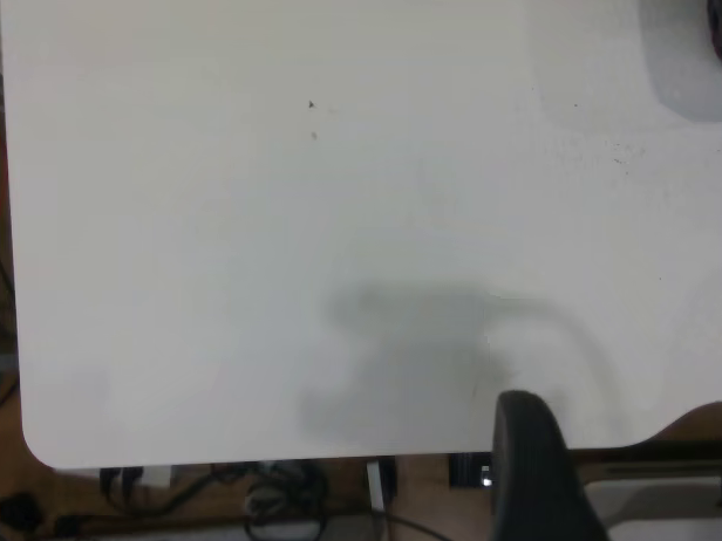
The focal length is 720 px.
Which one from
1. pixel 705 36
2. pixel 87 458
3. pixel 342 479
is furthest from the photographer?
pixel 342 479

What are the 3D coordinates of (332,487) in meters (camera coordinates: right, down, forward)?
(-0.048, 0.364, 1.197)

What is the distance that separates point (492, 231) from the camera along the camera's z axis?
17.99 inches

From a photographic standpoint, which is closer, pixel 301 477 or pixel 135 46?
pixel 135 46

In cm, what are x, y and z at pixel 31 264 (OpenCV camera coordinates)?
(-22.9, -0.4, 50.5)

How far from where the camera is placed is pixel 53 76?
50.7cm

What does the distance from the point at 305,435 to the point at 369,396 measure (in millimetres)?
50

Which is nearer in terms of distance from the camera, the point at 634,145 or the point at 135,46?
the point at 634,145

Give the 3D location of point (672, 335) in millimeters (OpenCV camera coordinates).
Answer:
(189, 40, 438)

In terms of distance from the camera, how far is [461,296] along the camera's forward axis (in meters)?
0.458

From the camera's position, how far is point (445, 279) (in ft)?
1.510

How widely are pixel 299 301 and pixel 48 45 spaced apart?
253 mm

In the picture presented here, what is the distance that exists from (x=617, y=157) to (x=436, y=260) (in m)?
0.128

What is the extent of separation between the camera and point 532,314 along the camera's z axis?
0.451 m

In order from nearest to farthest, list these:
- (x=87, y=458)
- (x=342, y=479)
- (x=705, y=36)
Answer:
(x=705, y=36) < (x=87, y=458) < (x=342, y=479)

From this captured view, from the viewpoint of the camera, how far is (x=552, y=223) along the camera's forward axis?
45.2cm

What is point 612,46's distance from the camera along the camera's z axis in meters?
0.451

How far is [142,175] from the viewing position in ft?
1.622

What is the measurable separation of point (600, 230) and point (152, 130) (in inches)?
11.91

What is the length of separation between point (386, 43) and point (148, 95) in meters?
0.166

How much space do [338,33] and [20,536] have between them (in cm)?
119.3

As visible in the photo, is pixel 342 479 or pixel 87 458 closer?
pixel 87 458

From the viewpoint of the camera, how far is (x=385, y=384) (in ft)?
1.518
